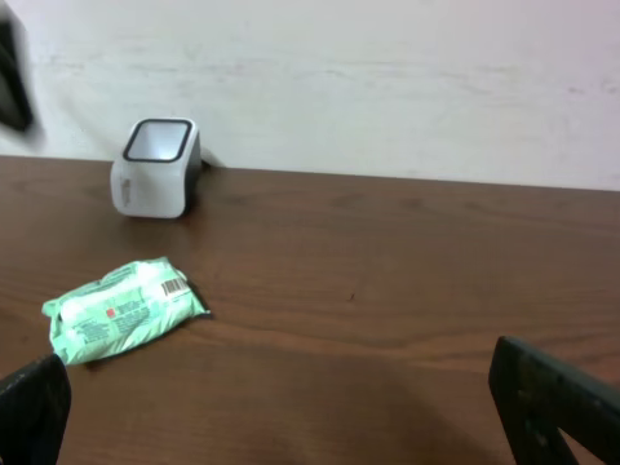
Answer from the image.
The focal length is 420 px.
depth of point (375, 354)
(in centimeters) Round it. About 32 centimeters.
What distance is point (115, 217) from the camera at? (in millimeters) I'd estimate 479 millimeters.
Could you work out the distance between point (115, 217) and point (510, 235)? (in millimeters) I get 453 millimeters.
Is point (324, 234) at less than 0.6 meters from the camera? yes
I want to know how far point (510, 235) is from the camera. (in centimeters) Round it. Maybe 49 centimeters.
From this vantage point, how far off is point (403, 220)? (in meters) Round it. 0.51 meters from the camera.
